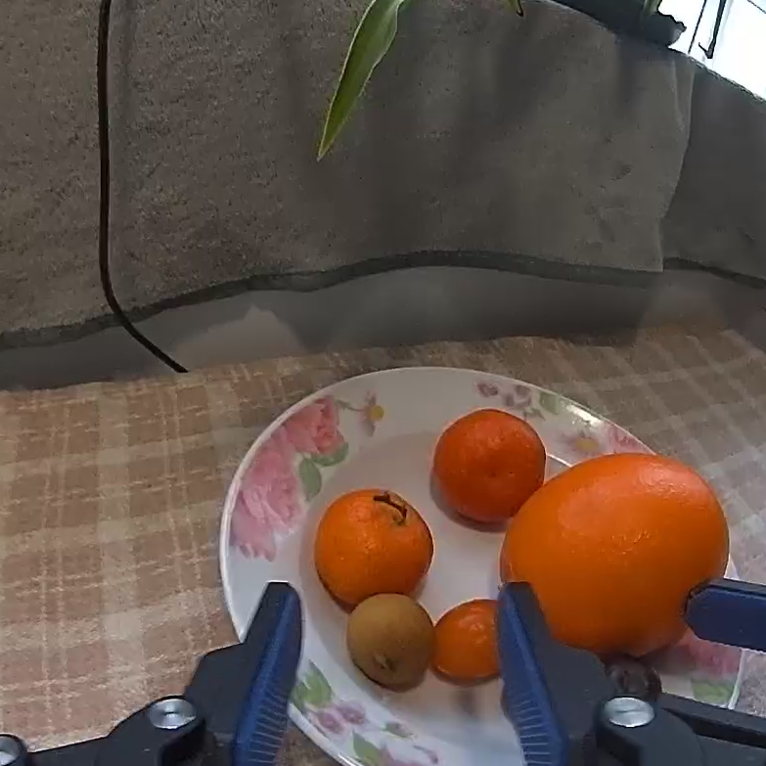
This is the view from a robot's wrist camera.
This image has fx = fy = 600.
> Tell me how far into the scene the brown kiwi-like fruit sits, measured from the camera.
Roughly 158 mm from the viewpoint.
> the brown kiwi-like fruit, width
25 mm, roughly.
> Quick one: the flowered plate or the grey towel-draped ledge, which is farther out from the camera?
The grey towel-draped ledge, I'd say.
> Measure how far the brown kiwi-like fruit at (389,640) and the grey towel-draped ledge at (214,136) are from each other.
Best guess: 207 mm.
